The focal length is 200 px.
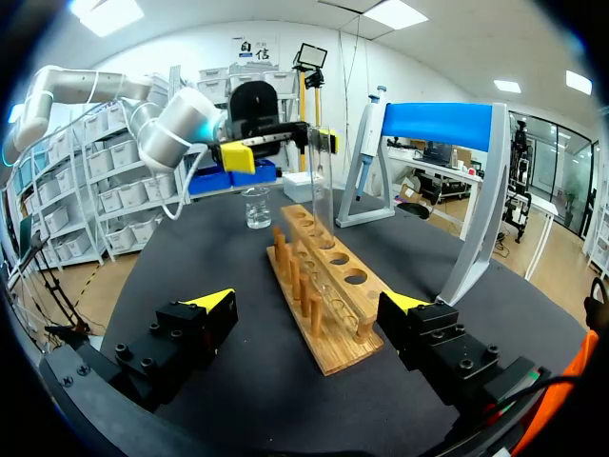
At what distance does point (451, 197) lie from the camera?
2879 millimetres

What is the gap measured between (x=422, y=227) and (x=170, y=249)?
58.6cm

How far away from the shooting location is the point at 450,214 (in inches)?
92.29

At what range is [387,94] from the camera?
2499 mm

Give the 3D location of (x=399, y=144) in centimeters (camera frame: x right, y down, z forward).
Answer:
(109.2, -94.6, 211.7)

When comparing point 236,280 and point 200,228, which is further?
point 200,228

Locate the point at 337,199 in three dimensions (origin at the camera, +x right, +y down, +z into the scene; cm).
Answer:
(8.8, -7.2, 61.1)

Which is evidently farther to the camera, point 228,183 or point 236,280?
point 228,183

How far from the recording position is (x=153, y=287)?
257 millimetres

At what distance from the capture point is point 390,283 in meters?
0.271

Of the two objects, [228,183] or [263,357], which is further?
[228,183]

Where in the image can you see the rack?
(324, 287)

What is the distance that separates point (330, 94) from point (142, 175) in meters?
2.513

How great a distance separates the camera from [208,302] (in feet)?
0.267

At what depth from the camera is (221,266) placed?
0.323m

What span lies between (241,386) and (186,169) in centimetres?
204.4

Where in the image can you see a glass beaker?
(255, 207)

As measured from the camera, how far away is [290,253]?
0.785ft

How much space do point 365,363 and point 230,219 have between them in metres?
0.465

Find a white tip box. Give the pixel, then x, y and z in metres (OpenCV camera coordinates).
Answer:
(304, 186), at (-0.011, -0.108, 0.585)
